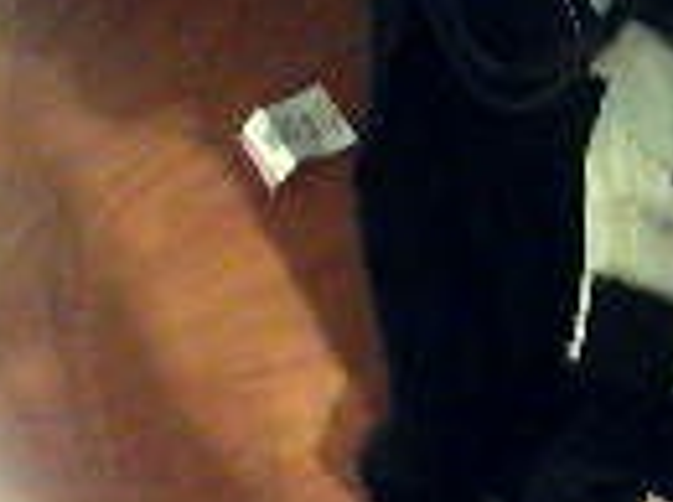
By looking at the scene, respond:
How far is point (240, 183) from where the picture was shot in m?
0.213

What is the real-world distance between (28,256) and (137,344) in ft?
0.344

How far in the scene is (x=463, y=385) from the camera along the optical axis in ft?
0.650

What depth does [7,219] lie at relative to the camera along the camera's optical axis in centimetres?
21.7

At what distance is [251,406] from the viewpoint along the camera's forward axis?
21.2 cm

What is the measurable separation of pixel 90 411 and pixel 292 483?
0.152m

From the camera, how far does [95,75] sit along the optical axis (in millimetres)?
216

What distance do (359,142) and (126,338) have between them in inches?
6.82

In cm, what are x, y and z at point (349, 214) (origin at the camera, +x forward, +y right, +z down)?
(21.2, 0.7, -1.8)

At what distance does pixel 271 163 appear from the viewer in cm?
20.1

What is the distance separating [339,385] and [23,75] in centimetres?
28.8

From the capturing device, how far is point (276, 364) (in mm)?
212

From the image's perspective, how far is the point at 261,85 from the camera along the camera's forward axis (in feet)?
0.701

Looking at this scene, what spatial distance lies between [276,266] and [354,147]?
72 mm

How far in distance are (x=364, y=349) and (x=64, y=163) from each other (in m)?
0.212

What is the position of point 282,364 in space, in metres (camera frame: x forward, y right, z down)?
(0.212, -0.028, 0.061)

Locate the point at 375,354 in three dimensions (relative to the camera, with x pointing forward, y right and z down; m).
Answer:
(0.212, 0.022, 0.052)

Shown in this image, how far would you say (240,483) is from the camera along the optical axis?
0.698ft

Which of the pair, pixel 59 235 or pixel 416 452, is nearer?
pixel 416 452
